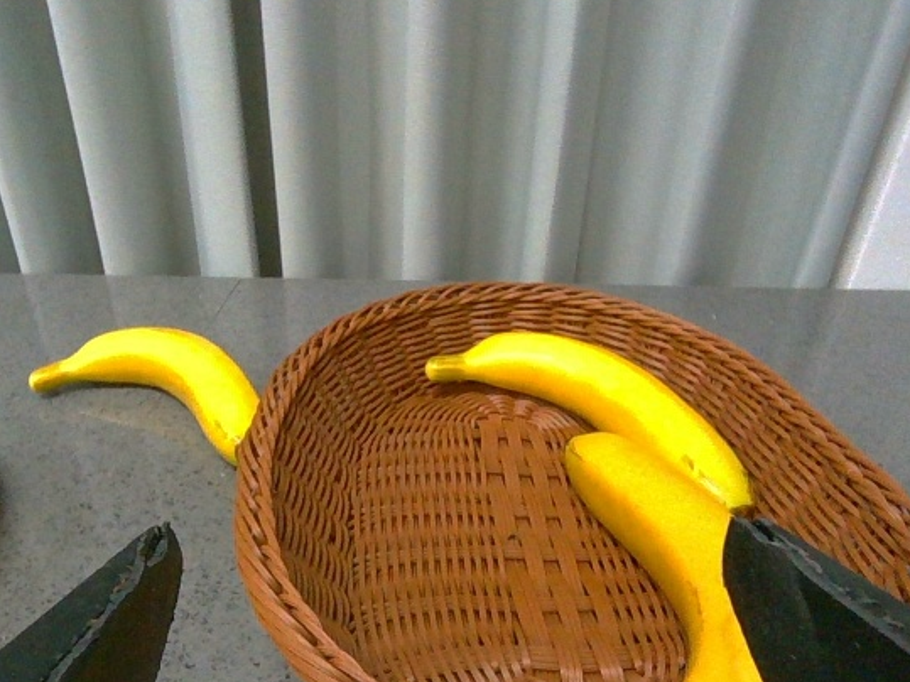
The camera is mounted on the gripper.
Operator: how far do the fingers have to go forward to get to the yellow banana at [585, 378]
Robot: 253 millimetres.
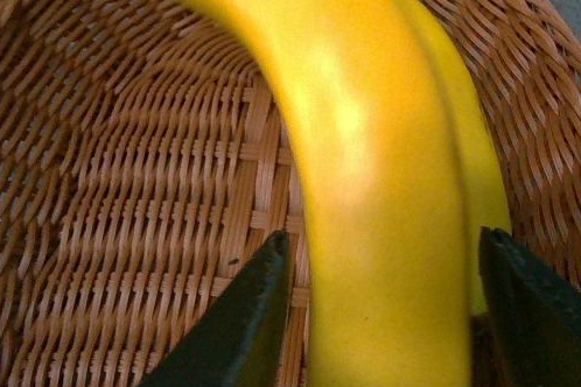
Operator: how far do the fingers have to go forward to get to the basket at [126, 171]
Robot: 101 millimetres.
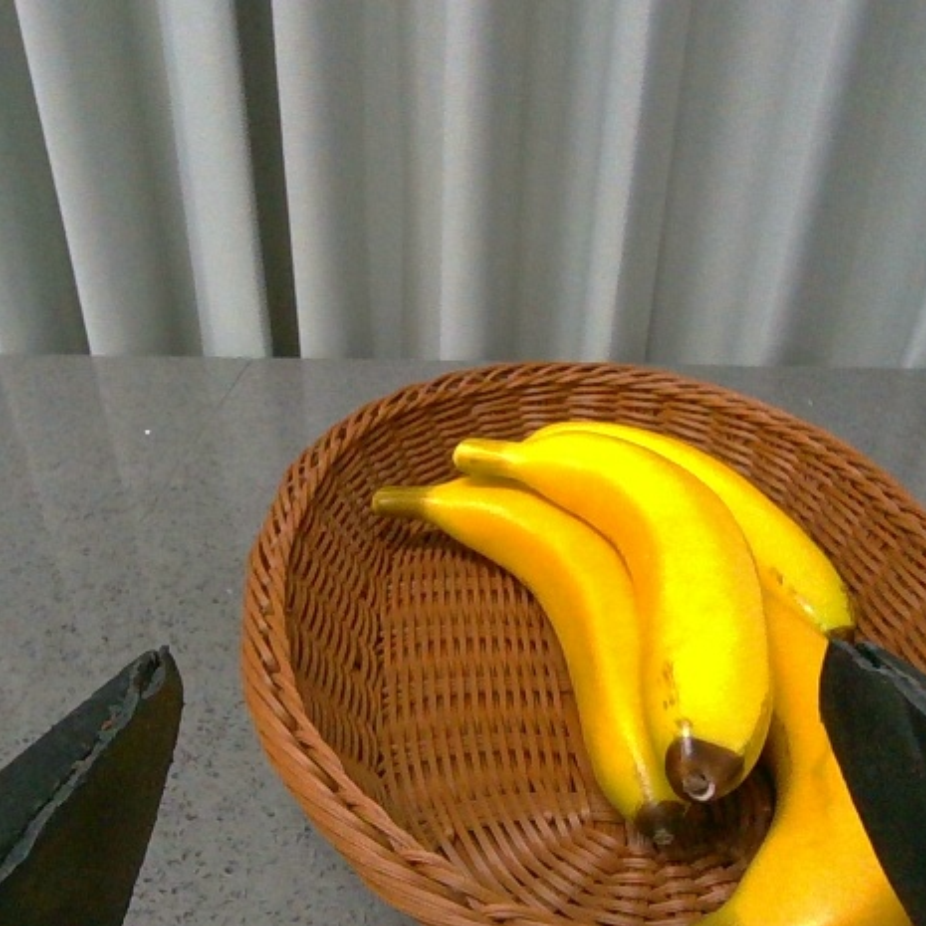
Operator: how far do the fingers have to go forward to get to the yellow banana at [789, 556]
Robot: 180 millimetres.
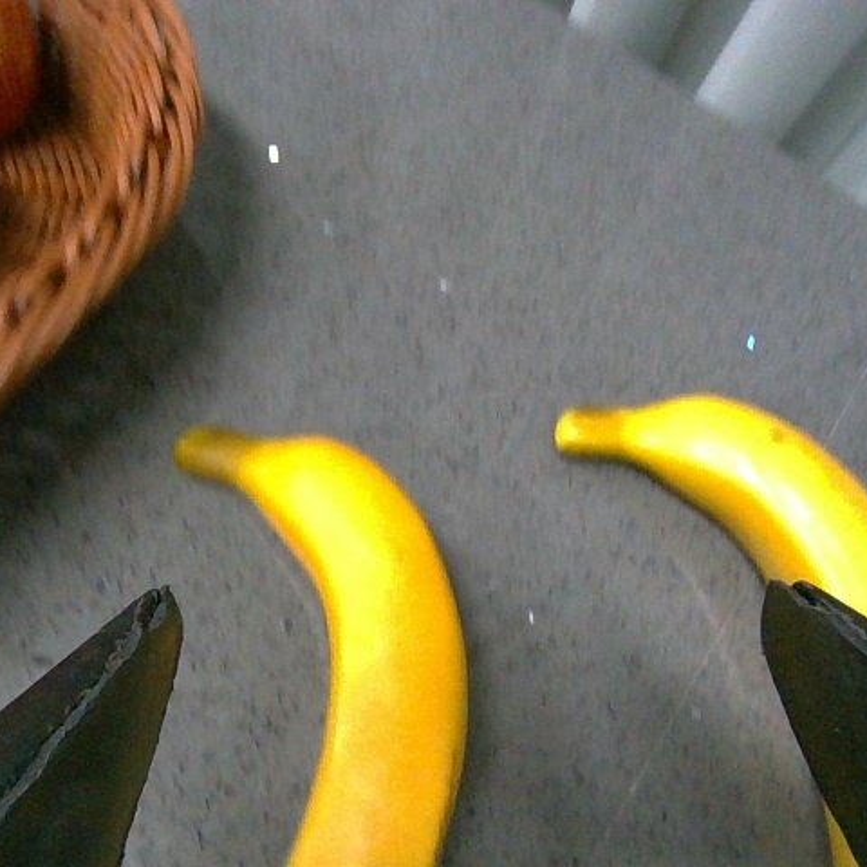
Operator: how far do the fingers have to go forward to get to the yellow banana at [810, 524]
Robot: 97 millimetres.
